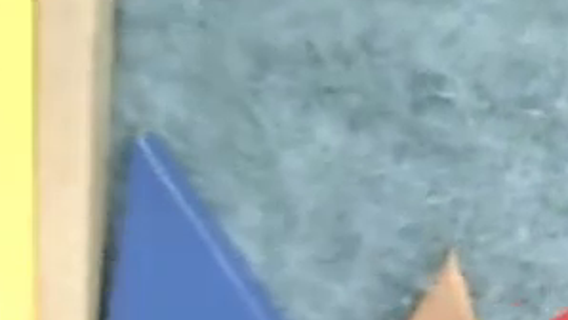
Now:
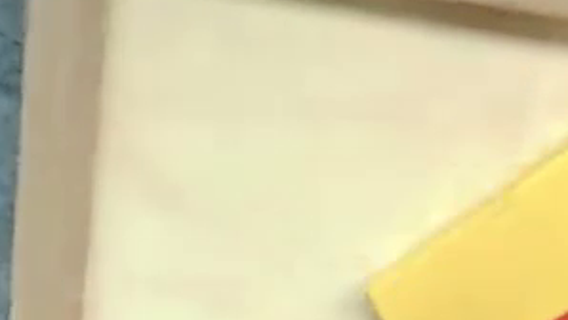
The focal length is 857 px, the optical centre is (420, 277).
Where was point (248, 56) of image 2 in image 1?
out of view
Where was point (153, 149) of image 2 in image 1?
out of view
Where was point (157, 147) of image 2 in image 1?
out of view
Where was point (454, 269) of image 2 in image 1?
out of view
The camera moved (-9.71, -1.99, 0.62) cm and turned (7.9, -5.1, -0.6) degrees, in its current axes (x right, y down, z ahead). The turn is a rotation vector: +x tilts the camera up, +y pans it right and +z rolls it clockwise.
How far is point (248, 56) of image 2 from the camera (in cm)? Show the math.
In image 1: out of view, so can't triangulate
Estimated depth ~ 15.0 cm
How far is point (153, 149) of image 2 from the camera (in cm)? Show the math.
In image 1: out of view, so can't triangulate
Estimated depth ~ 15.4 cm
